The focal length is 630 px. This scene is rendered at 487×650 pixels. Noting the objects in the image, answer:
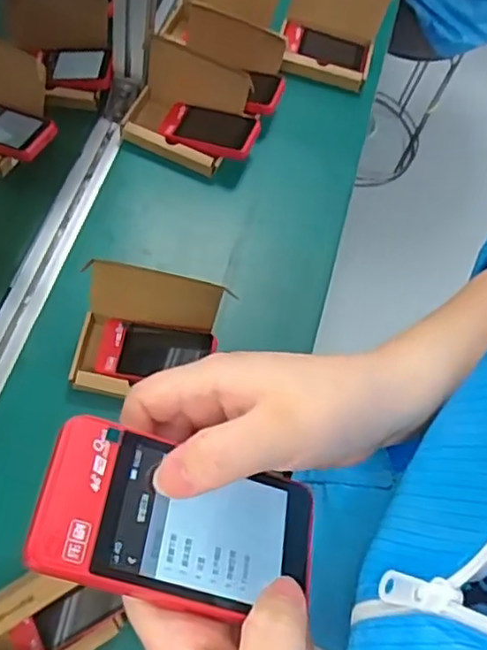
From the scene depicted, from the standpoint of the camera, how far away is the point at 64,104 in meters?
0.876

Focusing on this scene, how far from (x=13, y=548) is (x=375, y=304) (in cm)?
216.7

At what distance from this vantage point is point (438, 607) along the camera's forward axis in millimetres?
213

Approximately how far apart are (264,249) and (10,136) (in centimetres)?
44.6

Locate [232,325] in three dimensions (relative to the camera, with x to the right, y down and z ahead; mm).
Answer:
(-14, -1, 783)

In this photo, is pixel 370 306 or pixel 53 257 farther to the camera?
pixel 370 306

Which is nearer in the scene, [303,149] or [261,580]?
[261,580]

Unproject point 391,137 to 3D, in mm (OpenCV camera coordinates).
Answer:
(430, -547, 1851)

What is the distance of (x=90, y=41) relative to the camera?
0.914 m

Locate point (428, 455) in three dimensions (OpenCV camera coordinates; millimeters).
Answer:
(77, 54, 283)

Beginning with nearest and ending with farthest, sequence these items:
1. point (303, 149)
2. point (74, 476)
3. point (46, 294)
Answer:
point (74, 476) < point (46, 294) < point (303, 149)

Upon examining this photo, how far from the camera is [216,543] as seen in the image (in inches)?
10.86

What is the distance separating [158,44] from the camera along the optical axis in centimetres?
80.1

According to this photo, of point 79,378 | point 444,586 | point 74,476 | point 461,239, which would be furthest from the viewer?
point 461,239

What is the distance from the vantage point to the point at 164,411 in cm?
29.6

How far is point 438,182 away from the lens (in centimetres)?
244.3

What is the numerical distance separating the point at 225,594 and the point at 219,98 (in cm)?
71.7

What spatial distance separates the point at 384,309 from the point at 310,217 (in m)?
1.928

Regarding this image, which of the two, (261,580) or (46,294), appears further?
(46,294)

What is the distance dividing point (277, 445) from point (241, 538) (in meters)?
0.047

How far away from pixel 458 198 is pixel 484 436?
2386mm

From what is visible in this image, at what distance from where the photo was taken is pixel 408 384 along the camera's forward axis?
0.970 feet

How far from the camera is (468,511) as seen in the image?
10.15 inches
